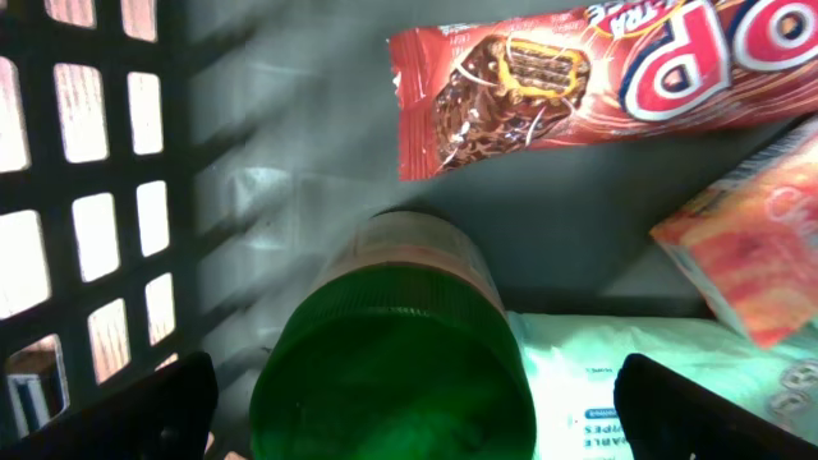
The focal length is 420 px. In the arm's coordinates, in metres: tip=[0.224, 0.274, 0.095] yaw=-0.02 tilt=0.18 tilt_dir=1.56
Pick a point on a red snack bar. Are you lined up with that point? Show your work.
Red snack bar: at (615, 70)
Spot straight below the gripper: (407, 376)
Offset right in the image ~ 0.065 m
Offset up in the image ~ 0.072 m
Image right, in the arm's axes = (cos(yaw), sin(yaw)) = (cos(-0.02), sin(-0.02)) = (1.000, -0.020)
Image up, in the arm's axes = (-sin(yaw), cos(yaw)) = (0.020, 1.000)
Move = offset right * image right + offset up * image up = 0.065 * (1.000, -0.020) + 0.072 * (0.020, 1.000) = (0.066, 0.071) m
Target = tip + move = (0.224, 0.274) + (0.066, 0.071) = (0.290, 0.345) m
Distance to move = sqrt(0.066**2 + 0.071**2) = 0.097 m
Lined up (within 0.02 m)? 0.097 >= 0.02, so no
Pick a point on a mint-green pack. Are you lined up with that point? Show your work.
Mint-green pack: at (575, 346)
Spot straight below the gripper: (407, 376)
Offset right in the image ~ 0.064 m
Offset up in the image ~ -0.027 m, ignoring height (the point only appears above the landing spot because of the viewpoint)
Image right, in the arm's axes = (cos(yaw), sin(yaw)) = (cos(-0.02), sin(-0.02)) = (1.000, -0.020)
Image up, in the arm's axes = (-sin(yaw), cos(yaw)) = (0.020, 1.000)
Move = offset right * image right + offset up * image up = 0.064 * (1.000, -0.020) + (-0.027) * (0.020, 1.000) = (0.063, -0.028) m
Target = tip + move = (0.224, 0.274) + (0.063, -0.028) = (0.287, 0.246) m
Distance to move = sqrt(0.063**2 + (-0.028)**2) = 0.069 m
Lined up (within 0.02 m)? 0.069 >= 0.02, so no
